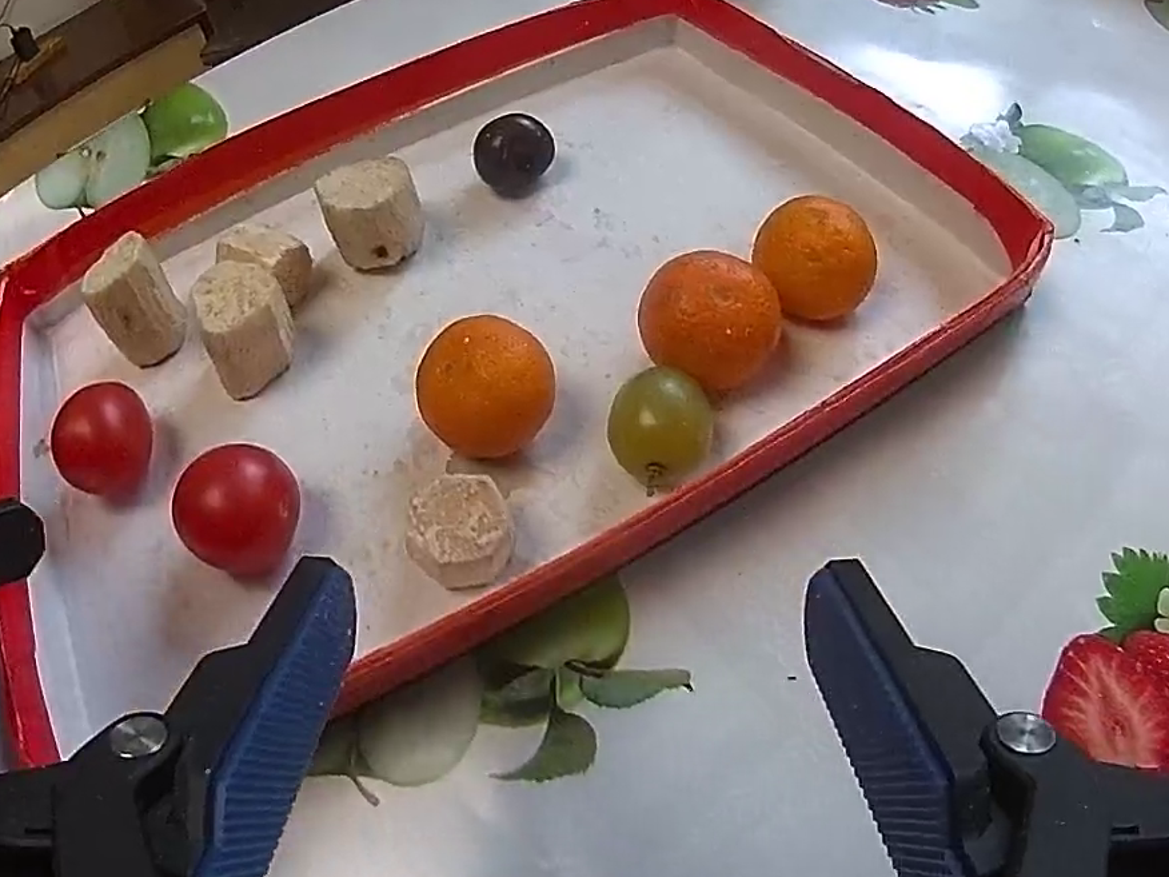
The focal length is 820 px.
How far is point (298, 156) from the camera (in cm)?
29.1
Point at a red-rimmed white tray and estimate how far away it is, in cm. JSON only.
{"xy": [683, 115], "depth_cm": 30.1}
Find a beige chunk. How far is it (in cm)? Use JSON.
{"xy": [127, 290], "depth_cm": 22.3}
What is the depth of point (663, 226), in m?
0.26
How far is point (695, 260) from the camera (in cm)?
20.5
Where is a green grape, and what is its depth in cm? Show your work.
Location: (661, 417)
Opposite edges: (620, 464), (699, 386)
Size in the image = √((699 - 620)² + (464 - 386)²) = 111 px
Real size ≈ 2.6 cm
Distance from the camera = focal length · real size / size in the image = 820 · 2.6 / 111 = 19.2 cm
